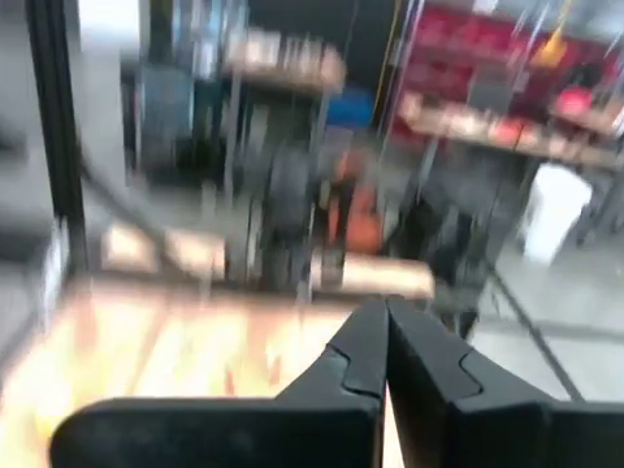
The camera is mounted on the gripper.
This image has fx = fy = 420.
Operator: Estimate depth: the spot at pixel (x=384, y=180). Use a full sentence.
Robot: By my estimate, the spot at pixel (x=384, y=180) is 2.73 m from the camera.
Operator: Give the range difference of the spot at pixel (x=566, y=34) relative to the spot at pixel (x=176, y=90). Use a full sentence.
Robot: Measured from the camera, the spot at pixel (x=566, y=34) sits behind the spot at pixel (x=176, y=90) by 1.54 m.
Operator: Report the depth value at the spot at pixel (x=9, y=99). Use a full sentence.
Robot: The camera sees the spot at pixel (x=9, y=99) at a depth of 3.48 m.
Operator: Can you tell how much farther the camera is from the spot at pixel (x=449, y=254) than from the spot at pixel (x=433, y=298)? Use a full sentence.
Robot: In this image, the spot at pixel (x=449, y=254) is behind the spot at pixel (x=433, y=298) by roughly 1.49 m.
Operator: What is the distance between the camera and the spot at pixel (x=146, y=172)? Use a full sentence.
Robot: In this image, the depth of the spot at pixel (x=146, y=172) is roughly 2.40 m.
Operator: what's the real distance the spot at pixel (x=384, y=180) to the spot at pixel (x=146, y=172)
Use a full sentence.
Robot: Taking depth into account, the spot at pixel (x=384, y=180) and the spot at pixel (x=146, y=172) are 1.42 m apart.
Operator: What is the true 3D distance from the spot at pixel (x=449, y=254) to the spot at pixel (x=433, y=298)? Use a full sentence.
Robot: Taking depth into account, the spot at pixel (x=449, y=254) and the spot at pixel (x=433, y=298) are 1.58 m apart.
